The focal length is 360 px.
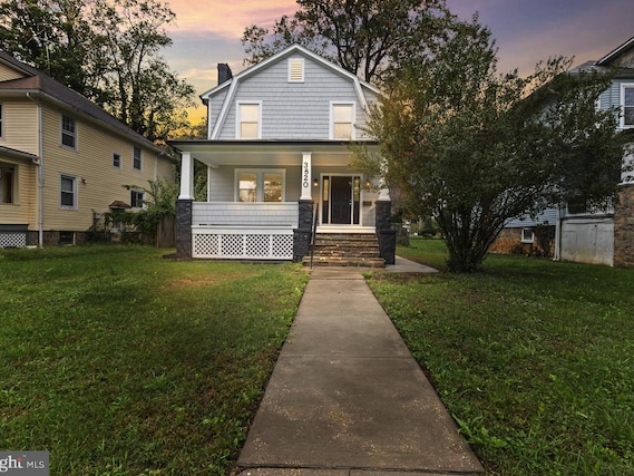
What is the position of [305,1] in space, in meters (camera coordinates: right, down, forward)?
(-0.66, -14.44, 21.77)

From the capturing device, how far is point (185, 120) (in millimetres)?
30866

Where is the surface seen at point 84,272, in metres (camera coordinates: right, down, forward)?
(-5.02, 0.75, 7.86)

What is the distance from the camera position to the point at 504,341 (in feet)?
12.1

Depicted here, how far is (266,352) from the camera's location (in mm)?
3411

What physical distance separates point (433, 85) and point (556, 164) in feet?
9.53

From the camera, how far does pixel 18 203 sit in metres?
13.5

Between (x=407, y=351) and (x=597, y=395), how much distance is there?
1504 millimetres

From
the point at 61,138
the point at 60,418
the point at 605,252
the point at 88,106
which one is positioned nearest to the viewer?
the point at 60,418

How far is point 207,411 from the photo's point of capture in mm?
2375

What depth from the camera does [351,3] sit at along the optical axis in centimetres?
2138

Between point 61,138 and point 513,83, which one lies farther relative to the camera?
point 61,138

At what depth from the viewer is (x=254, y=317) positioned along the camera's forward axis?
14.9ft

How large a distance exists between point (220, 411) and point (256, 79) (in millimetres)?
13210

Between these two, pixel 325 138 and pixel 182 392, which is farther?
pixel 325 138

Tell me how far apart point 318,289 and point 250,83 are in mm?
9969

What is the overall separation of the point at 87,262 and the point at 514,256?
1473cm

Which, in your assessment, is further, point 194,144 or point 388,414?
point 194,144

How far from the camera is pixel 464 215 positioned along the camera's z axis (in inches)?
308

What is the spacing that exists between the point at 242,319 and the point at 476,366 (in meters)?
2.70

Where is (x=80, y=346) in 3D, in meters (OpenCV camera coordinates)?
(-2.27, 1.04, 3.50)

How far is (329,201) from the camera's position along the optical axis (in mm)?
13492

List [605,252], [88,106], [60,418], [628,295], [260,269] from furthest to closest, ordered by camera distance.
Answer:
[88,106] → [605,252] → [260,269] → [628,295] → [60,418]
